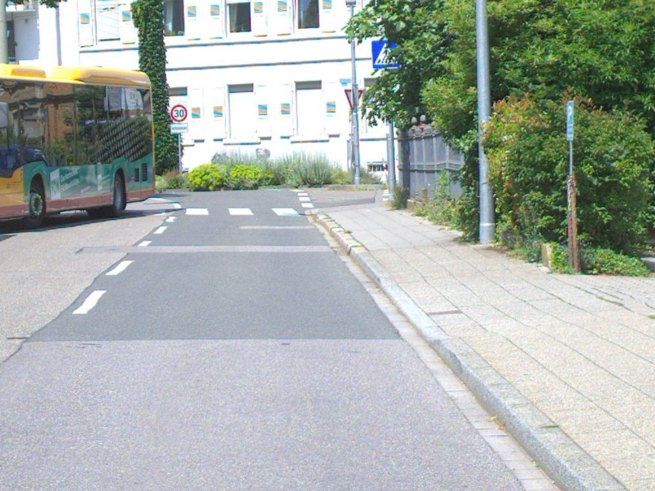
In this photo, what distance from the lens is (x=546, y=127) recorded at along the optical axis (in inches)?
1018

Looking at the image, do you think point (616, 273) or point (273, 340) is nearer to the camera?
point (273, 340)

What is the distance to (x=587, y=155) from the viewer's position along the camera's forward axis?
23.4 meters

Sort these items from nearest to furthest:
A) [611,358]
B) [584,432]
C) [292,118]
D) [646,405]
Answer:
[584,432] < [646,405] < [611,358] < [292,118]

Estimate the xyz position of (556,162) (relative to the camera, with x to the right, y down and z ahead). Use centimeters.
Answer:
(246, -88, 2416)

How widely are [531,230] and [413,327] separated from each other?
9.19m

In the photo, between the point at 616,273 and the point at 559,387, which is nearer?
the point at 559,387

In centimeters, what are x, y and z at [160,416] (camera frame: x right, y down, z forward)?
(-93, 95, 1250)

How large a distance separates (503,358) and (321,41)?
6326 cm

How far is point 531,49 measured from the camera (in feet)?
92.3

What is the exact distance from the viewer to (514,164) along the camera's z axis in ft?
85.6

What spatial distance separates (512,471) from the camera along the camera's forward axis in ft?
34.6

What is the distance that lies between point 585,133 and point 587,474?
14.0 m

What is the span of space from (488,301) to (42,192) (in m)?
21.0

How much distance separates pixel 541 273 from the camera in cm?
2343

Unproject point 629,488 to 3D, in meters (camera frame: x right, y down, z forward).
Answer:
(1.26, 1.00, 9.38)

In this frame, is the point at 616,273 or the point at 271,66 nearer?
the point at 616,273

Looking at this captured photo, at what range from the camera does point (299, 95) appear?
256 ft

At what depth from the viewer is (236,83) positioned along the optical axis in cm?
7890

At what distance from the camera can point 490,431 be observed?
12086 mm

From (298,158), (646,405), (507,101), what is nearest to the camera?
(646,405)

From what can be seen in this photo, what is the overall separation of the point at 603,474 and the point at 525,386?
3.36 metres

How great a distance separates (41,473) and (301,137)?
67.9m
